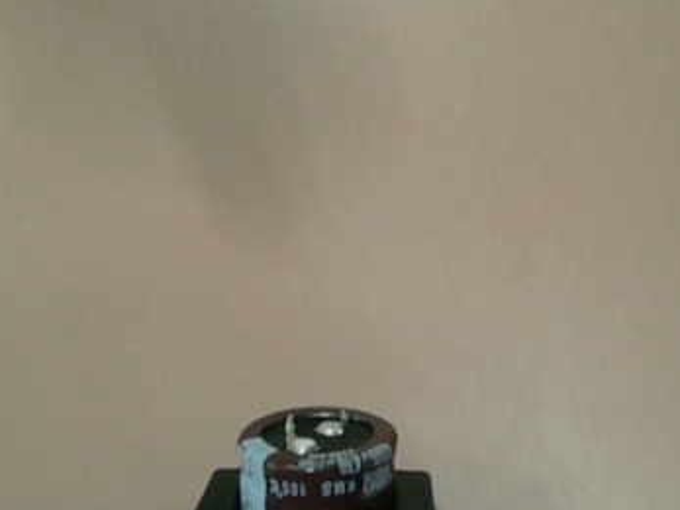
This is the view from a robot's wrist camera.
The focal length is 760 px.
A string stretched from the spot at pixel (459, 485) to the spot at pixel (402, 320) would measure 74 mm.
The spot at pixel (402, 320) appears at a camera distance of 304 mm.
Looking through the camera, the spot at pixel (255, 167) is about 298 mm away.
